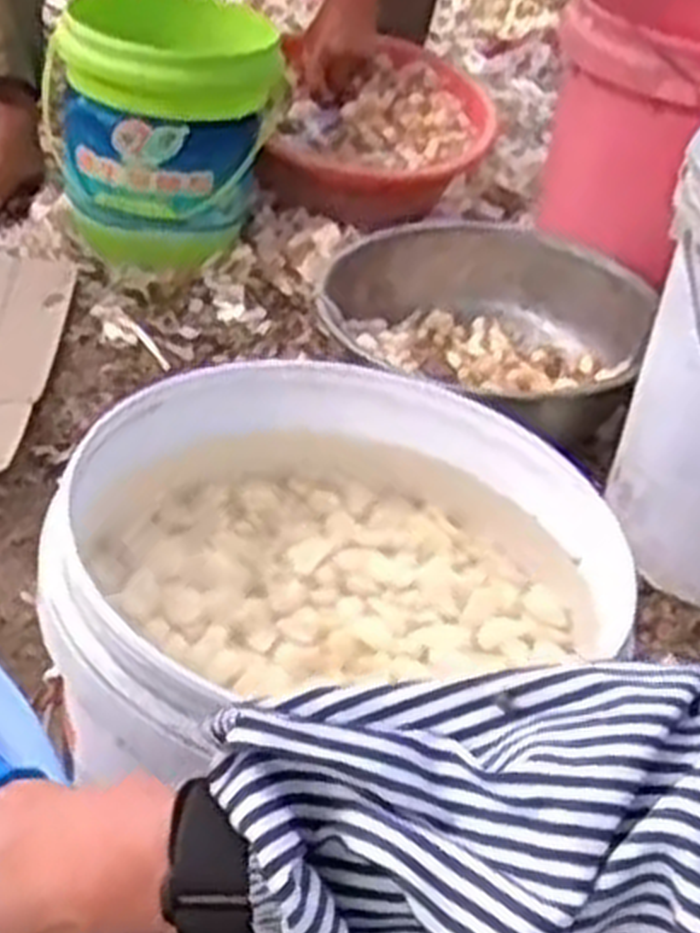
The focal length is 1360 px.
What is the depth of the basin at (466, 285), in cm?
158.6
